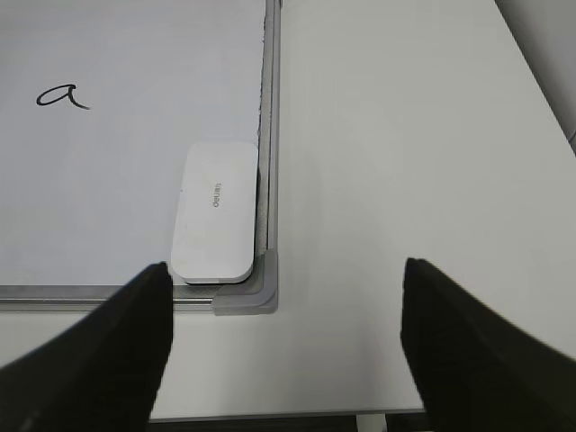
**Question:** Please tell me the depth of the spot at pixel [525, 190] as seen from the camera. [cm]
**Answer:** Its depth is about 39.4 centimetres.

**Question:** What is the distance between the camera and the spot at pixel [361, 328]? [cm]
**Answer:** Depth: 32.4 centimetres.

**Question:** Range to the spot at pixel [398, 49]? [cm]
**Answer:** Approximately 50.8 centimetres.

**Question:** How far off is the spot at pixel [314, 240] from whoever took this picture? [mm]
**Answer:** I'd estimate 366 millimetres.

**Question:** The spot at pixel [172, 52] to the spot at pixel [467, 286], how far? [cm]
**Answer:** It comes to 38.9 centimetres.

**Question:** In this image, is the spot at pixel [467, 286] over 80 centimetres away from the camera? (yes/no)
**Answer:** No

